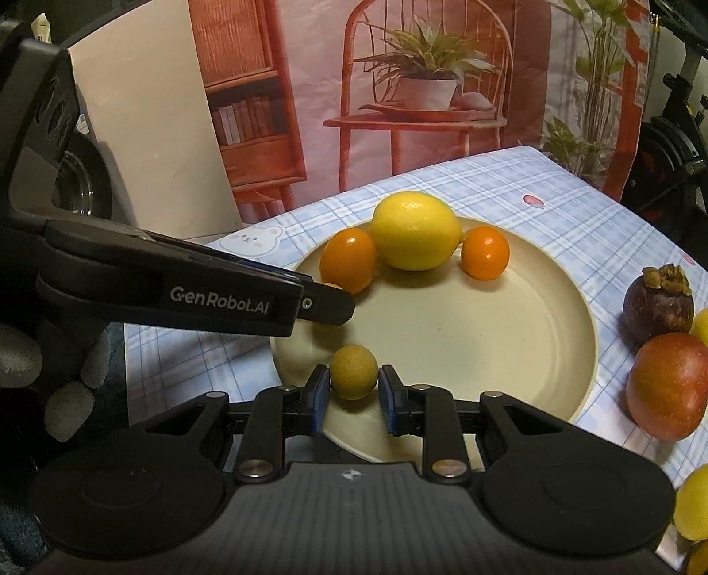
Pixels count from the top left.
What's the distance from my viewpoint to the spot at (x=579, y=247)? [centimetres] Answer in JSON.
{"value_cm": 25}
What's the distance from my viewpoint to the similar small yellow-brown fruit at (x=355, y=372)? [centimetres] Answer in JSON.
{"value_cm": 13}
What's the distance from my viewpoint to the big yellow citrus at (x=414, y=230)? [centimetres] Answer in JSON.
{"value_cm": 21}
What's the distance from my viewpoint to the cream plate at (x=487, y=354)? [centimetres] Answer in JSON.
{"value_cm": 18}
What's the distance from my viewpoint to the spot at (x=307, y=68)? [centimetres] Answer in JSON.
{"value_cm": 63}
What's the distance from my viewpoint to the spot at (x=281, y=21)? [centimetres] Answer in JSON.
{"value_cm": 54}
